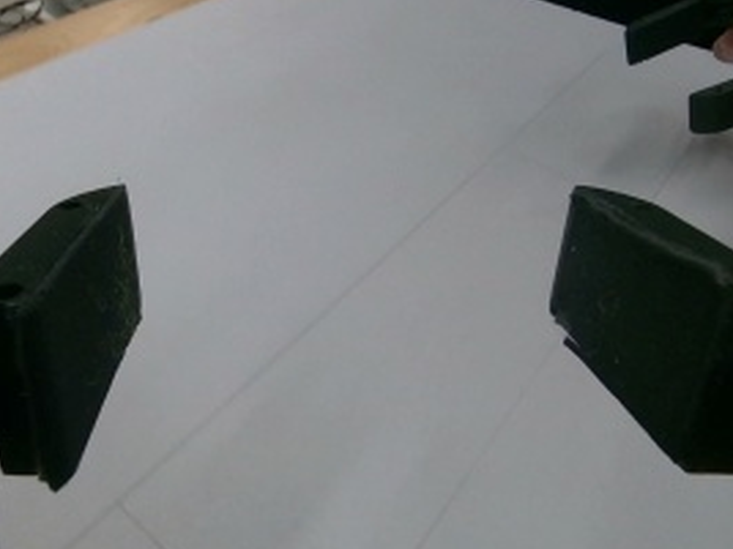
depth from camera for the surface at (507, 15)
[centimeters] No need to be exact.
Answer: 54 cm
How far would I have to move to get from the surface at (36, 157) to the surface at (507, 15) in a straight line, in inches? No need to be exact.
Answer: 16 in
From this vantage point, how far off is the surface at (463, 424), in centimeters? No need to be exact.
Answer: 25 cm
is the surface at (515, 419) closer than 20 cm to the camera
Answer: no
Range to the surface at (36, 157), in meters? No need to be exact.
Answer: 0.33 m
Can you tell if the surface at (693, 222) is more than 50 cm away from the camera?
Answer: no
